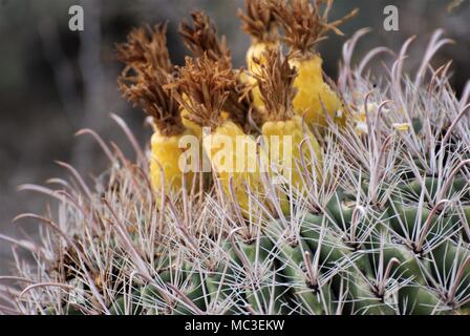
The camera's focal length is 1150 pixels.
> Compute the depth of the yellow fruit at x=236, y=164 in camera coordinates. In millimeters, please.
Roughly 457 millimeters.
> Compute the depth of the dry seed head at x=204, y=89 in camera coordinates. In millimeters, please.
Roughly 455 millimeters.
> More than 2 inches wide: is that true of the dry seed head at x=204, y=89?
No.
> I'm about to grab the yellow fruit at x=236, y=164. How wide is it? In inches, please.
Roughly 0.8 inches.
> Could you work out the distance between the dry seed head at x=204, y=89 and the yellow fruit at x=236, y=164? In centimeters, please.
Roughly 3.2 centimeters.
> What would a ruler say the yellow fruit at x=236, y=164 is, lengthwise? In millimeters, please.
Roughly 37 millimeters.
